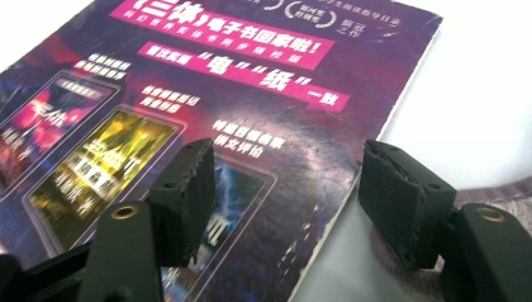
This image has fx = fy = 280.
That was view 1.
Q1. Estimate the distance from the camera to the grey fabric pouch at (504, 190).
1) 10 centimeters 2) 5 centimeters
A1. 1) 10 centimeters

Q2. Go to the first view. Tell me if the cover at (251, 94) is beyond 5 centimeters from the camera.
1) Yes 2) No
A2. 1) Yes

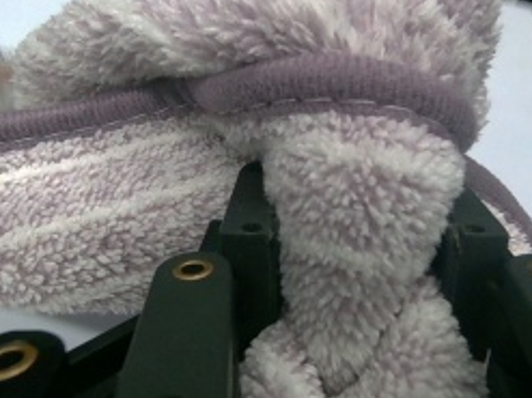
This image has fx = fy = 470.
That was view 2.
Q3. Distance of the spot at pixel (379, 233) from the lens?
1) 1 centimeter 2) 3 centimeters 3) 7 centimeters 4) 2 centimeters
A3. 3) 7 centimeters

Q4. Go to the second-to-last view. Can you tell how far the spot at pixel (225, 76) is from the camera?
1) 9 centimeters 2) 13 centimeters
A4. 2) 13 centimeters

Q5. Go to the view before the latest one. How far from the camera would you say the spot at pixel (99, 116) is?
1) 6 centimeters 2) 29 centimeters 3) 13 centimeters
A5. 3) 13 centimeters

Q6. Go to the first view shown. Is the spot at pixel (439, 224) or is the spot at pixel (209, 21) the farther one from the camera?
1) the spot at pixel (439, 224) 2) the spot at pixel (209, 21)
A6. 2) the spot at pixel (209, 21)

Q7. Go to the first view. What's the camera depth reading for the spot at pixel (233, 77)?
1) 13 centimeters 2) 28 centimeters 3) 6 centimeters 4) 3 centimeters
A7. 1) 13 centimeters

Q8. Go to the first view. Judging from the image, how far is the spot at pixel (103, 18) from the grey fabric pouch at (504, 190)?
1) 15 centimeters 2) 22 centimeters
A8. 2) 22 centimeters

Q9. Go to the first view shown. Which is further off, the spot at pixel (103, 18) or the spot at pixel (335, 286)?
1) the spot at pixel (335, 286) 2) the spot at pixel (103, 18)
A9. 2) the spot at pixel (103, 18)

